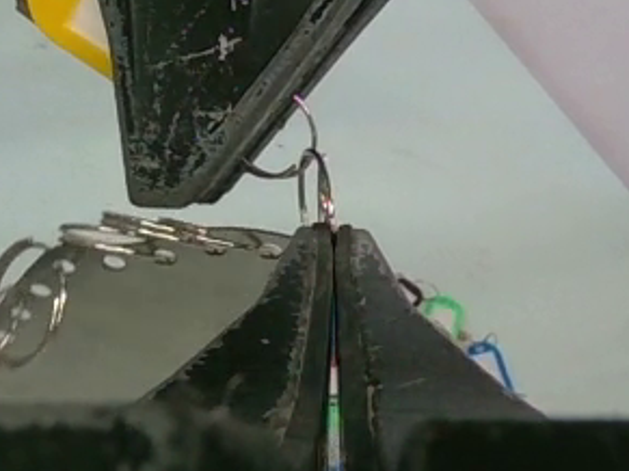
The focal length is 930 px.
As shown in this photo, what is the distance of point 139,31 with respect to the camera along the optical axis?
15.0 centimetres

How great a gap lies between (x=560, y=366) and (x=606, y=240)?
16.0 centimetres

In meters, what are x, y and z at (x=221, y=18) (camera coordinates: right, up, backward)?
(-0.015, 0.035, -0.145)

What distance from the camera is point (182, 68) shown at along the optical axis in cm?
14.9

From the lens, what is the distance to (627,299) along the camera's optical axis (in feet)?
2.258

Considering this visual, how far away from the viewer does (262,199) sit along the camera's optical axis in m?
0.594

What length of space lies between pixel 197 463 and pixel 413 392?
2.00 inches

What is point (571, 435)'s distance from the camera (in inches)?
1.38

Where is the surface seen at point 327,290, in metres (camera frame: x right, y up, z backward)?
(0.002, -0.006, -0.115)

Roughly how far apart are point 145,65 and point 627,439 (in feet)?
0.421

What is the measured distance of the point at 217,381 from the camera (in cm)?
8.7

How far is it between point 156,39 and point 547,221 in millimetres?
596

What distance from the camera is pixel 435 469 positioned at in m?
0.037

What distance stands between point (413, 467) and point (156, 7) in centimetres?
12.1

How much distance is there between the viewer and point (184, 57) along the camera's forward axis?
149 millimetres

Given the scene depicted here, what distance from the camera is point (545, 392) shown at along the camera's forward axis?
1.924ft

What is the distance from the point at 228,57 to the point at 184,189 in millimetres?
24

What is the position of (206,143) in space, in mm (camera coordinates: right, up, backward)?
(-18, 15, -152)
